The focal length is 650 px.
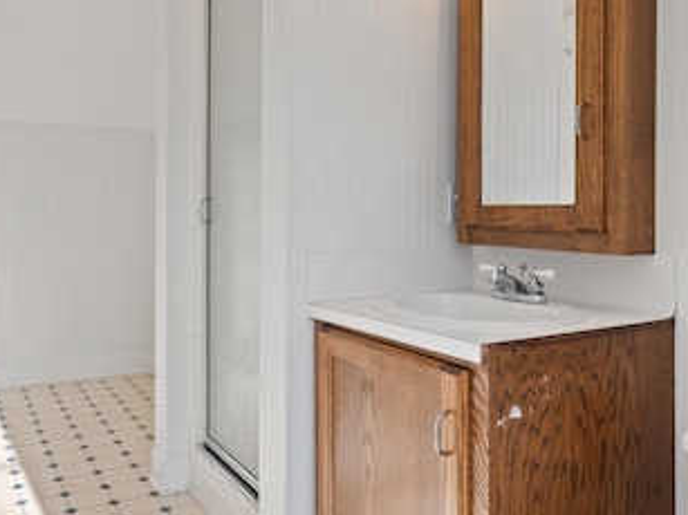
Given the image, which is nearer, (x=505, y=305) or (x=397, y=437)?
(x=397, y=437)

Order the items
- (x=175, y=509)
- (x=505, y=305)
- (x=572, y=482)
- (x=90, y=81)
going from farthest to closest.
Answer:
(x=90, y=81)
(x=175, y=509)
(x=505, y=305)
(x=572, y=482)

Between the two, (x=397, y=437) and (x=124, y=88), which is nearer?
(x=397, y=437)

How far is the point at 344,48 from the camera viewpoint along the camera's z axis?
177 cm

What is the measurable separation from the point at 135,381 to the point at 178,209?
2.04m

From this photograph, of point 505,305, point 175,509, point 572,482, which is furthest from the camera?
point 175,509

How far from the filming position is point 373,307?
66.6 inches

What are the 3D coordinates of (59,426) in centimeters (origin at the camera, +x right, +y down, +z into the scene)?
(-154, 91, 340)

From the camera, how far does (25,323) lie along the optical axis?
410 centimetres

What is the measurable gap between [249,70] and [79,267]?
2553 mm

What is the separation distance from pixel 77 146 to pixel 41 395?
5.38 ft

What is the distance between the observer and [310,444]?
180 cm

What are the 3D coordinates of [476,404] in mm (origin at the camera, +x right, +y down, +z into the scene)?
(251, 282, 1284)

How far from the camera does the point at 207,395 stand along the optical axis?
2728 mm

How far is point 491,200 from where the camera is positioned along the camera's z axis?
1.87m

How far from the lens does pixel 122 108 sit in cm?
431

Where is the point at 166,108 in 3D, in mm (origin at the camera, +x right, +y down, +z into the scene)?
(-753, -630, 2673)

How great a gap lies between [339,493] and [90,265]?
323 centimetres

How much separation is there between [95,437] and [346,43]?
2.48 meters

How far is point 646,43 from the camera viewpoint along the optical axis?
157cm

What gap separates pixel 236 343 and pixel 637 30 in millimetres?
1685

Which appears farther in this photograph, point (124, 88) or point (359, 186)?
point (124, 88)

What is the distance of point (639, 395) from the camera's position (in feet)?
5.00
